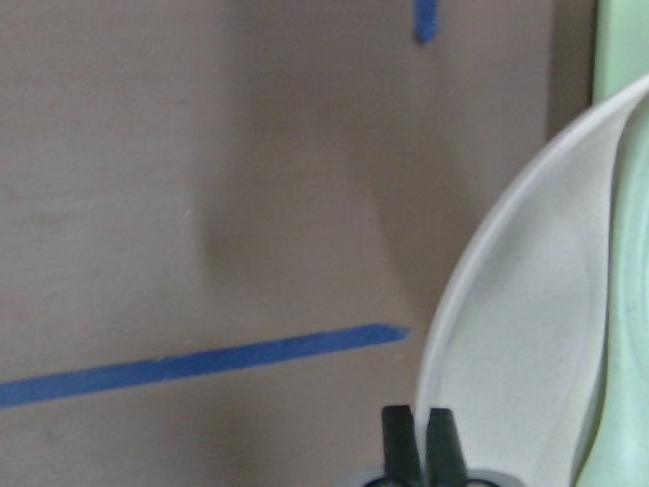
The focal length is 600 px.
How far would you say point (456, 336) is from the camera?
0.567ft

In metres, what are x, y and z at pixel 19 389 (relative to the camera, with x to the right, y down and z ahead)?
(-0.120, 0.058, 0.245)

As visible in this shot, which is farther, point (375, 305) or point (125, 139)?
point (375, 305)

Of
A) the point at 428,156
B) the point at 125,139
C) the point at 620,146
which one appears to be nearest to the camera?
the point at 620,146

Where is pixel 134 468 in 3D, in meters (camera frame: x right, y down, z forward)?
(-0.081, 0.096, 0.262)

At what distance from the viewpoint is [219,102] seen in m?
0.242

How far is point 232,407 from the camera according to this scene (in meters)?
0.267

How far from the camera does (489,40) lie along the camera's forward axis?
0.859 ft

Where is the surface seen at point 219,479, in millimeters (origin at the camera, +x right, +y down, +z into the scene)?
(-47, 106, 272)

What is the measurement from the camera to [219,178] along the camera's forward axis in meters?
0.248

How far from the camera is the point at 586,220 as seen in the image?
0.175 metres

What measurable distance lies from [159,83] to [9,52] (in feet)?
0.167

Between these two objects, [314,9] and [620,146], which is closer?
[620,146]

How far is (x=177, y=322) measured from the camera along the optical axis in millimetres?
254

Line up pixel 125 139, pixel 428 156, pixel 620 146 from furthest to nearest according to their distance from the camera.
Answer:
pixel 428 156 > pixel 125 139 > pixel 620 146

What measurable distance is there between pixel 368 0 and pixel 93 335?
176mm

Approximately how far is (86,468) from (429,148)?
0.655ft

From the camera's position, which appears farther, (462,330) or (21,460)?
(21,460)

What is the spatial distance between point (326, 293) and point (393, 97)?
9.0cm

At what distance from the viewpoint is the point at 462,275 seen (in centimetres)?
16.8

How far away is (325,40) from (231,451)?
182 millimetres

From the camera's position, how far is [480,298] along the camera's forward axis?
0.566 ft

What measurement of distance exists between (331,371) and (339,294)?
36 millimetres
